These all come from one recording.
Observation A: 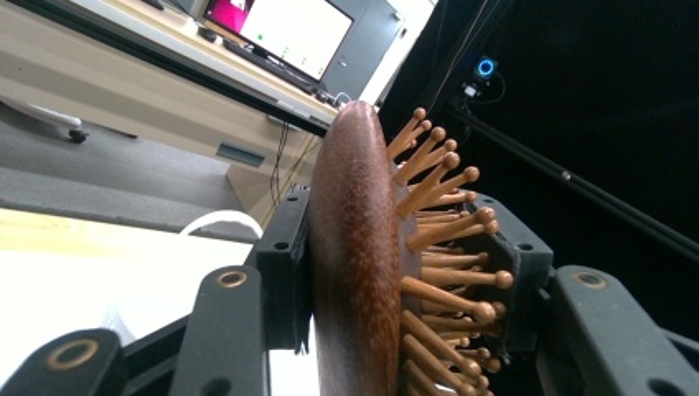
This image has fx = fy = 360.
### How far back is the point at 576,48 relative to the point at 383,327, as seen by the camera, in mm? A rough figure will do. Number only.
1160

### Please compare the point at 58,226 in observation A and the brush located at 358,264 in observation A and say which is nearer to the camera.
brush located at 358,264 in observation A

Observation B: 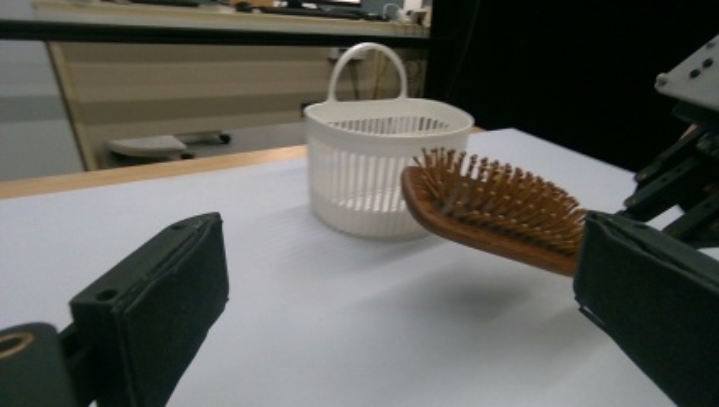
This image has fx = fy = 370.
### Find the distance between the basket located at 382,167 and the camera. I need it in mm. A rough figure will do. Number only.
297

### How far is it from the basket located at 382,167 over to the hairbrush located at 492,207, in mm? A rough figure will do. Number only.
108

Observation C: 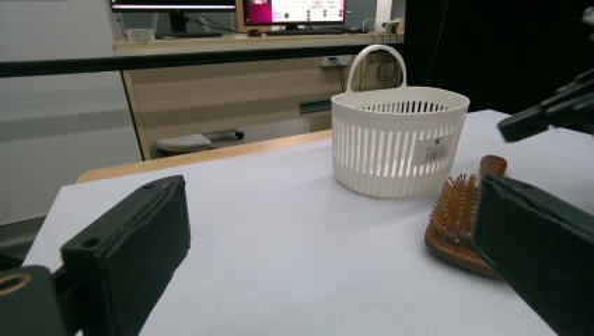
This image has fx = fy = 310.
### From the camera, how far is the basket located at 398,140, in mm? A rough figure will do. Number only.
305

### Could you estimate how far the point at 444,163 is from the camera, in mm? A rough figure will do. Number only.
337

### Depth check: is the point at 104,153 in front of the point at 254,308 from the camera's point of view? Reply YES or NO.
NO

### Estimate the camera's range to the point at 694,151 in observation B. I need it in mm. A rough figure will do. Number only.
243

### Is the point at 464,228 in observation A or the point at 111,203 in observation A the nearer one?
point at 464,228 in observation A

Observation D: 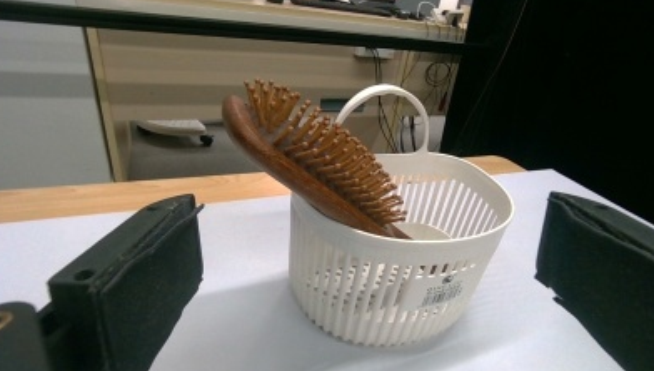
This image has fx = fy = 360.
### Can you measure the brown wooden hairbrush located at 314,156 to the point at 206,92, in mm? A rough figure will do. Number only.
1294

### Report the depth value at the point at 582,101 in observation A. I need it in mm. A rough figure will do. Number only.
1197

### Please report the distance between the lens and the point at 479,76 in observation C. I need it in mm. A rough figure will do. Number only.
1484

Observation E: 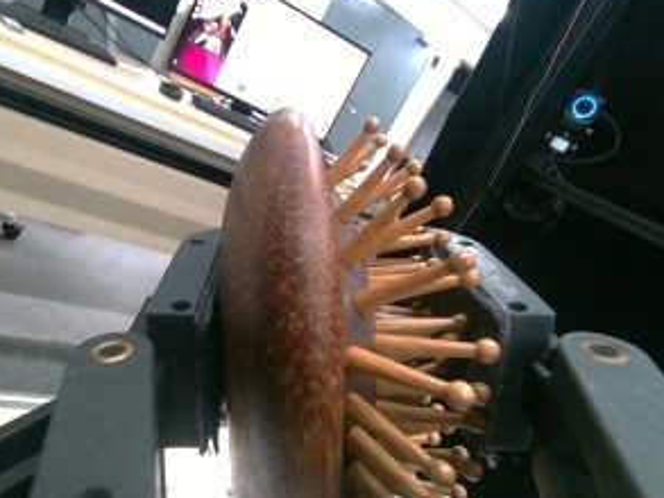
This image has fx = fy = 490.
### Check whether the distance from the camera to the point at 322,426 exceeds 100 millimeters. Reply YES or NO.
NO

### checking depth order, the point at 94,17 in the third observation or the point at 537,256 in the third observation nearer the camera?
point at 537,256 in the third observation

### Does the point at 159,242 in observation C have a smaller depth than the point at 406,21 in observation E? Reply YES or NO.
YES

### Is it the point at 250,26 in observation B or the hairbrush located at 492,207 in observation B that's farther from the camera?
point at 250,26 in observation B

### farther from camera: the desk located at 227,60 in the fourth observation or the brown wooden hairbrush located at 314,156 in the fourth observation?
desk

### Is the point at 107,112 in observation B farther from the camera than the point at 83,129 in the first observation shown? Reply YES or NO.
NO

